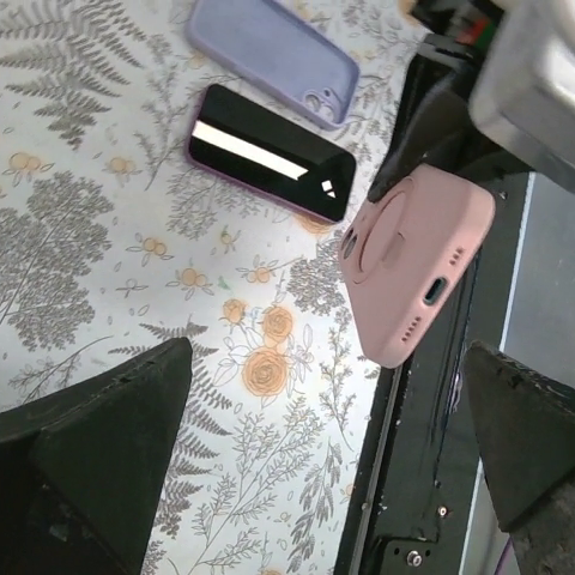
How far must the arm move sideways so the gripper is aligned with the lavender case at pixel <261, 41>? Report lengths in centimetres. left: 6 centimetres
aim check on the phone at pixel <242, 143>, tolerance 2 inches no
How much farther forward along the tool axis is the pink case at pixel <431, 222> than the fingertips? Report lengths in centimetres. ~5 centimetres
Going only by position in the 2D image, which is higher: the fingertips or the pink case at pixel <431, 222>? the pink case at pixel <431, 222>
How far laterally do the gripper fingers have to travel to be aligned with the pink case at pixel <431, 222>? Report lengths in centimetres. right: 4 centimetres
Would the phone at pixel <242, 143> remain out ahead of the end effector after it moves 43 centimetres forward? no
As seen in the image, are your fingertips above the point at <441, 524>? yes
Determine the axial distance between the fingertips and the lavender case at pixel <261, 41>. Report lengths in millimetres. ~335 millimetres
